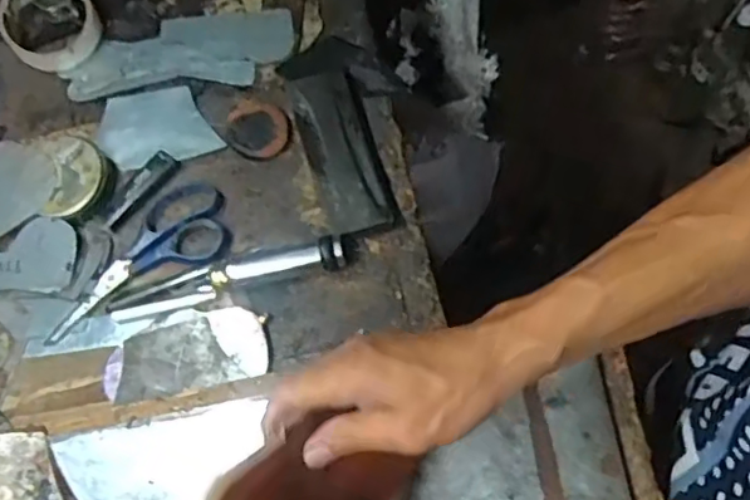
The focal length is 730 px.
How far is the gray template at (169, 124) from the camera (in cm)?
63.2
